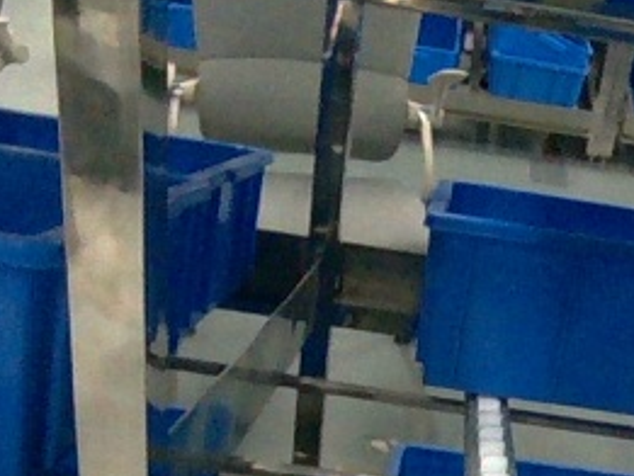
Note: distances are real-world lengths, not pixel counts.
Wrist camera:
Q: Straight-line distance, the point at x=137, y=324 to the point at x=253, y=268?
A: 73.5 cm.
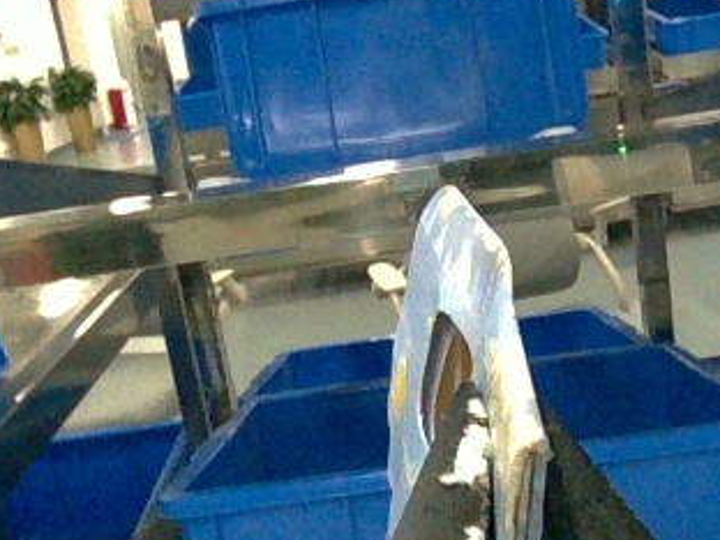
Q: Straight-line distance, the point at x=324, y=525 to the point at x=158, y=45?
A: 73.7 cm.
